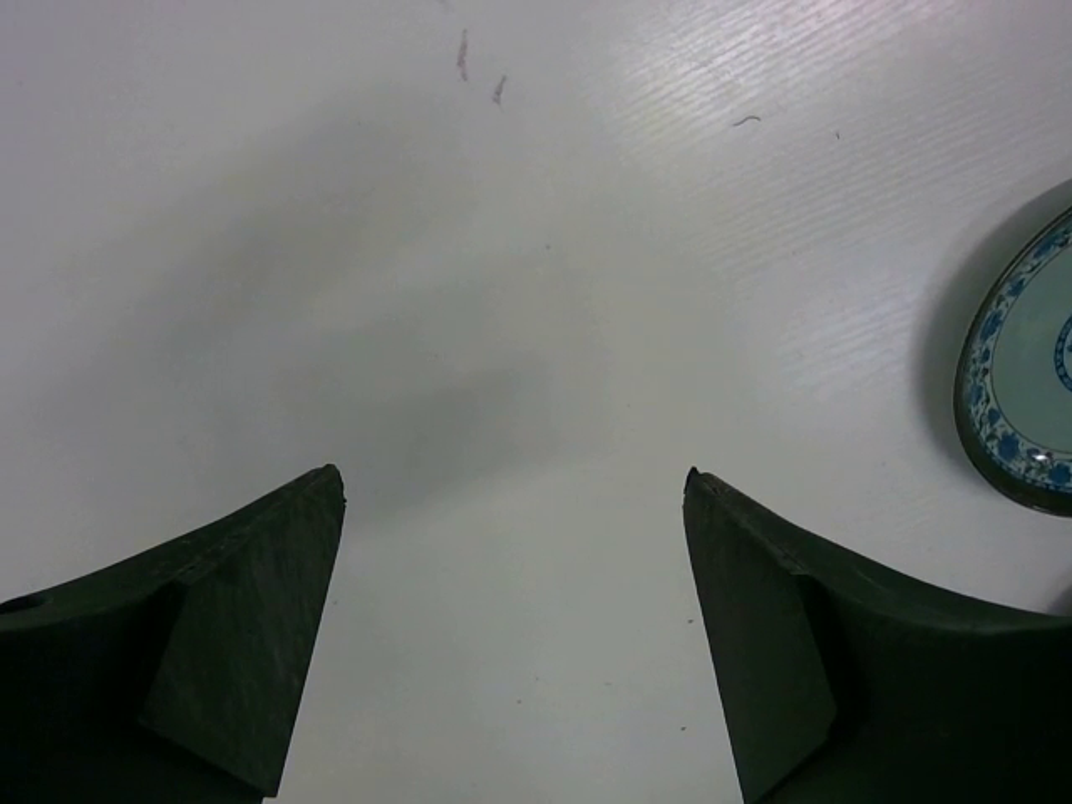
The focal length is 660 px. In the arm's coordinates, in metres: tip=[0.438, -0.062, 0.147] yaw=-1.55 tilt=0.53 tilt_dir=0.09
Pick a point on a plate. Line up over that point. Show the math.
Plate: at (1014, 372)
Going straight down, the gripper lands at: (536, 341)
Offset right in the picture ~ 0.198 m
Offset up in the picture ~ -0.011 m
Picture right, in the arm's axes = (cos(yaw), sin(yaw)) = (cos(-1.55), sin(-1.55)) = (0.021, -1.000)
Picture up, in the arm's axes = (-sin(yaw), cos(yaw)) = (1.000, 0.021)
Move = offset right * picture right + offset up * picture up = 0.198 * (0.021, -1.000) + (-0.011) * (1.000, 0.021) = (-0.007, -0.198) m
Goal = tip + move = (0.438, -0.062) + (-0.007, -0.198) = (0.431, -0.260) m
Distance to move = sqrt((-0.007)**2 + (-0.198)**2) = 0.198 m
Lined up before moving (within 0.02 m)? 0.198 >= 0.02, so no
